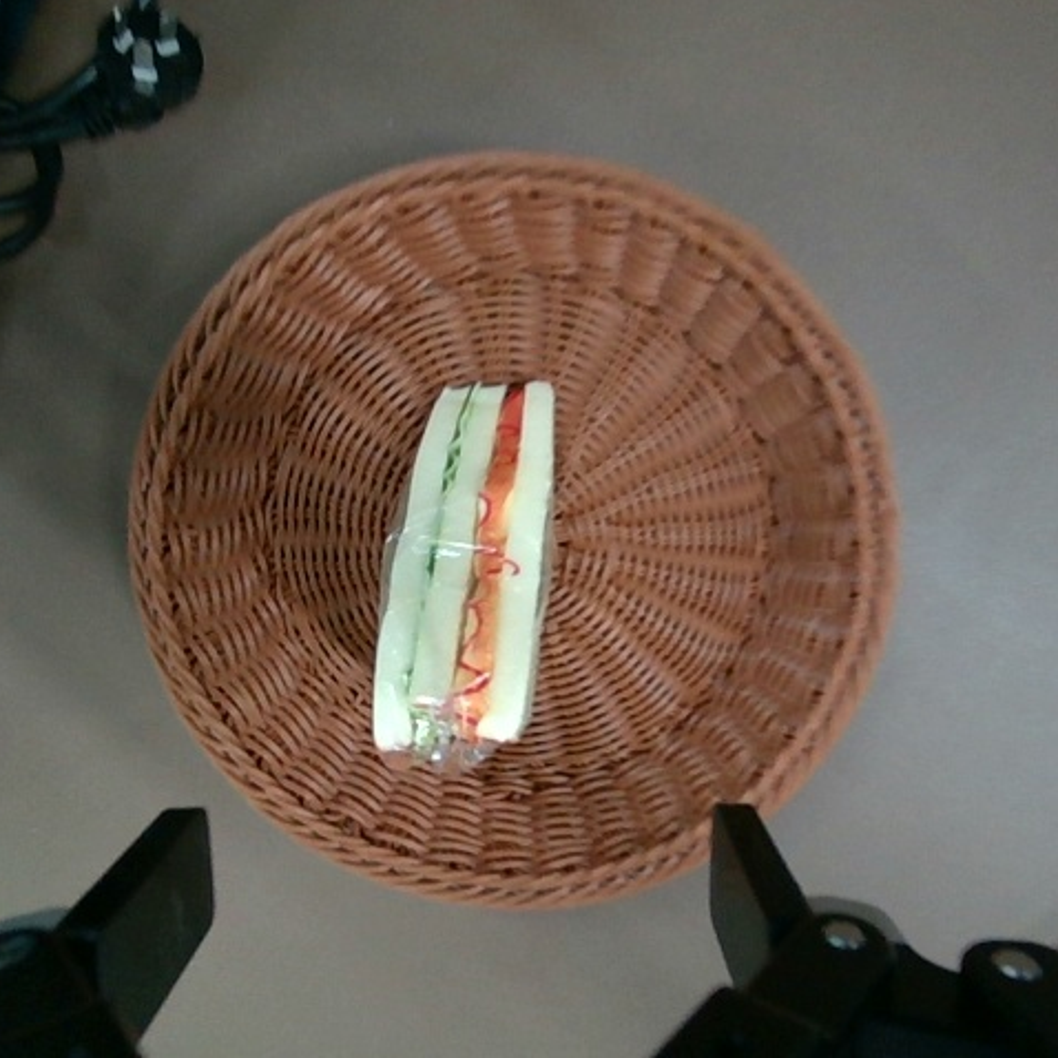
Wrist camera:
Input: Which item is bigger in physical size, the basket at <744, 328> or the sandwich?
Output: The basket
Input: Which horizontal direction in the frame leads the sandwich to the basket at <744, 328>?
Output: Right
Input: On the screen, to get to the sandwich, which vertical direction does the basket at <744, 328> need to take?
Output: Down
